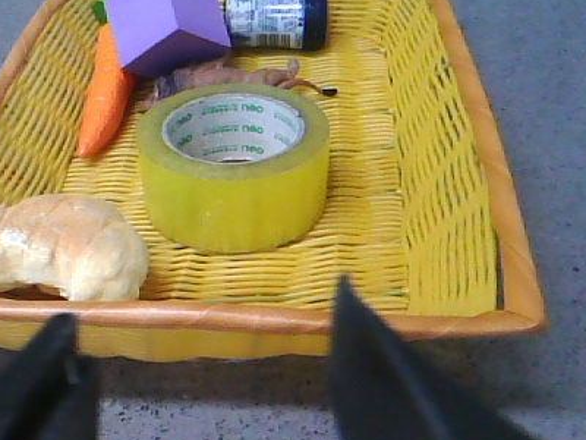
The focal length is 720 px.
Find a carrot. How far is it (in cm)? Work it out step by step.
Pixel: (113, 84)
Edges: (88, 89), (129, 97)
Size in the image = sqrt((129 - 88)^2 + (97 - 89)^2) = 42 px
Physical size: about 2.9 cm
Depth = focal length * physical size / size in the image = 720 * 2.9 / 42 = 49.7 cm
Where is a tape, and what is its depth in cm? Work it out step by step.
Pixel: (260, 172)
Edges: (141, 173), (327, 163)
Size in the image = sqrt((327 - 141)^2 + (173 - 163)^2) = 186 px
Physical size: about 10.2 cm
Depth = focal length * physical size / size in the image = 720 * 10.2 / 186 = 39.5 cm
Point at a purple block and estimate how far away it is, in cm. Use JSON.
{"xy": [164, 13], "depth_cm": 49.0}
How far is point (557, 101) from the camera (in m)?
0.510
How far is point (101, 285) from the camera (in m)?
0.317
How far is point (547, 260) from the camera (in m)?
0.383
